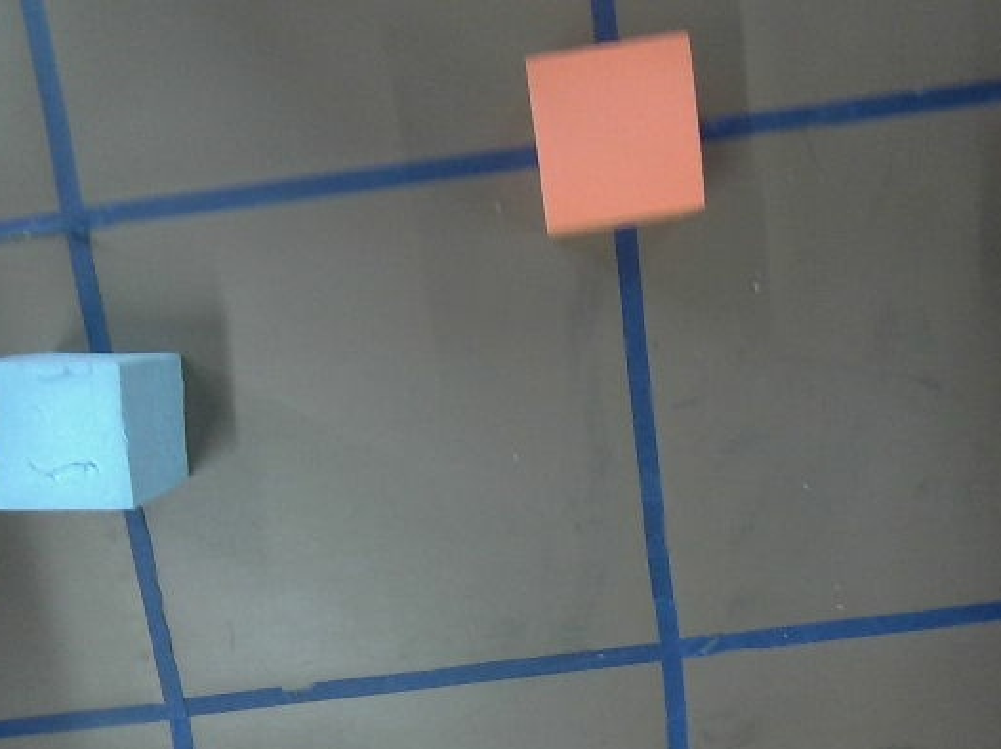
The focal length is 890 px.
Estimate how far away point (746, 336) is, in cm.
39.3
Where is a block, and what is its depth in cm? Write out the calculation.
Position in the image: (82, 427)
Opposite edges: (79, 356), (83, 508)
Span in the image = sqrt((83 - 79)**2 + (508 - 356)**2) = 152 px
Actual span ~ 6.0 cm
Depth = focal length * actual span / span in the image = 890 * 6.0 / 152 = 35.1 cm
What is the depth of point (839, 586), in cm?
41.3
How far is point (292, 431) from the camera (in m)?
0.405
